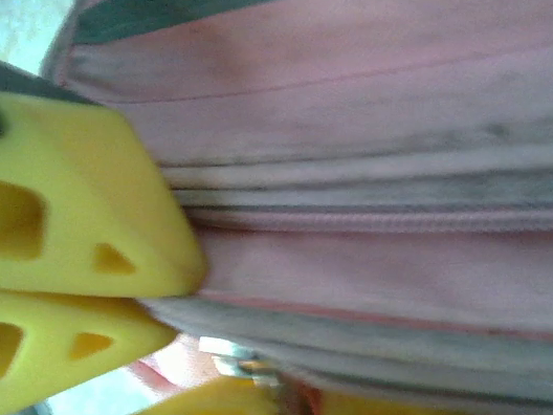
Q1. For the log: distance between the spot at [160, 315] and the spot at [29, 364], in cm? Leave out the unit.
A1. 2.0

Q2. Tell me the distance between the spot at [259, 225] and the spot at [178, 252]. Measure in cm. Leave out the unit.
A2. 1.6

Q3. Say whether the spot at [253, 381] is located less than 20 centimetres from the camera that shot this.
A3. Yes.

